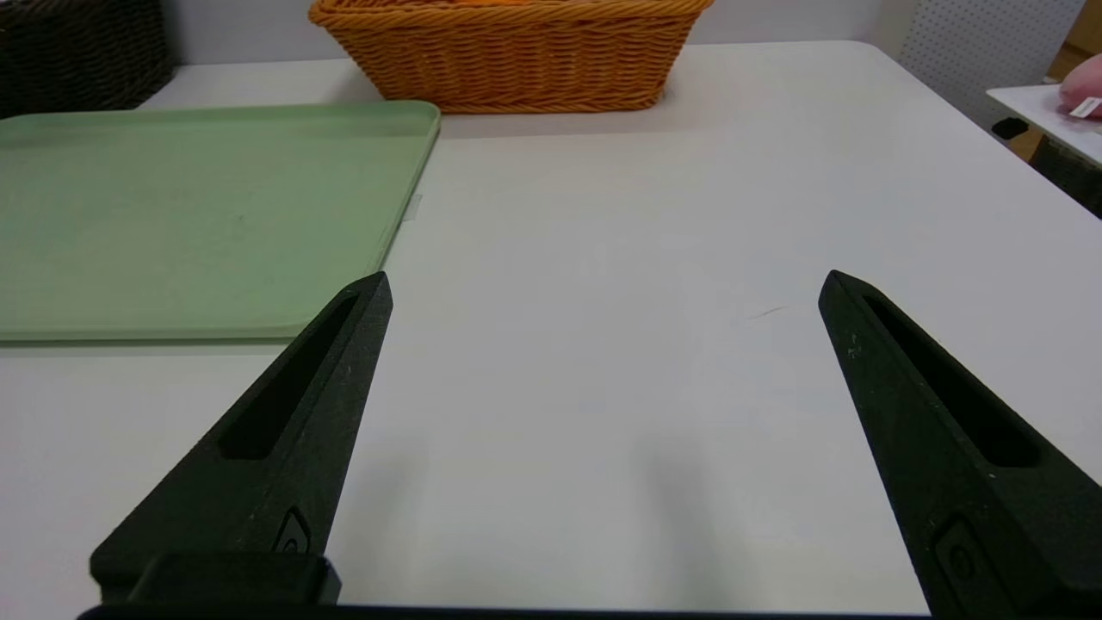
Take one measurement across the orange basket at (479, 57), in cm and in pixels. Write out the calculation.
Physical size ≈ 24.3 cm
Edges: (351, 56), (677, 56)
Apparent size = 677 - 351 = 326 px
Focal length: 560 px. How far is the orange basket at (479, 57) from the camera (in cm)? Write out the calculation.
Depth = focal length × physical size / apparent size = 560 × 24.3 / 326 = 41.7 cm
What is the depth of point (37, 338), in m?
0.268
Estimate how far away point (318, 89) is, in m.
0.507
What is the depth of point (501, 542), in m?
0.189
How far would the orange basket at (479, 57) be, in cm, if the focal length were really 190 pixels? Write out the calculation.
Depth = focal length × physical size / apparent size = 190 × 24.3 / 326 = 14.2 cm
